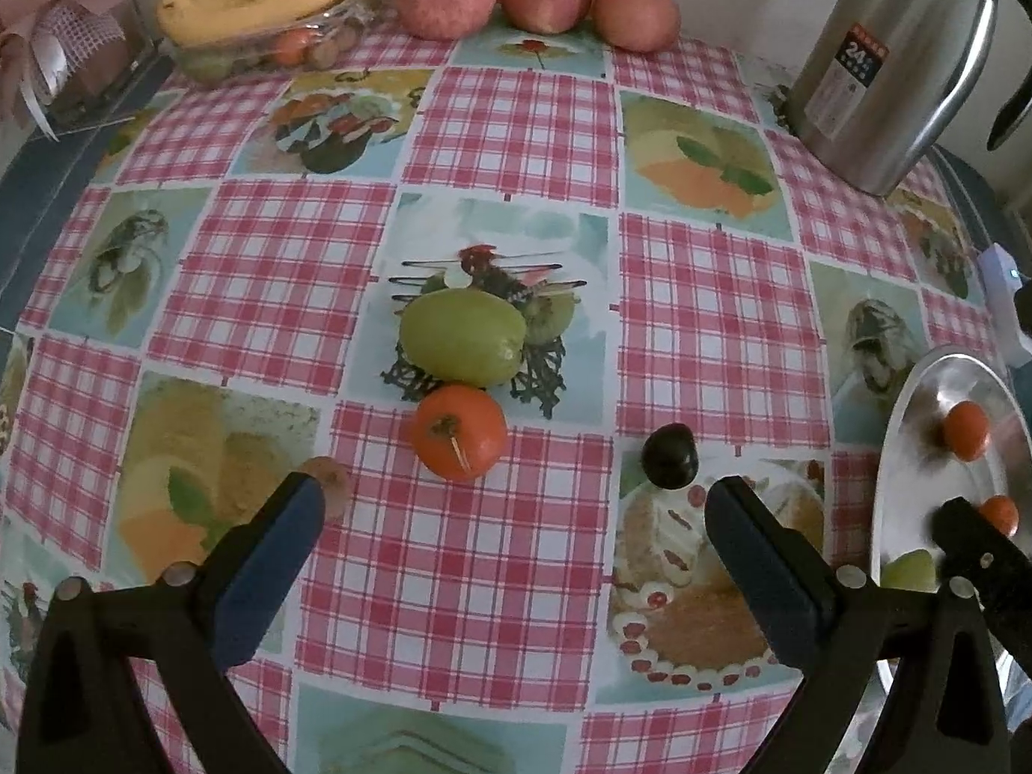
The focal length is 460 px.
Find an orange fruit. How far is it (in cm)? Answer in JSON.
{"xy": [459, 427], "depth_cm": 16.1}
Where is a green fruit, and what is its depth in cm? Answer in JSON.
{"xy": [455, 332], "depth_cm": 17.4}
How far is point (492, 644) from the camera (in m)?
0.156
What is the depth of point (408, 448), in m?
0.188
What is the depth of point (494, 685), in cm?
14.8
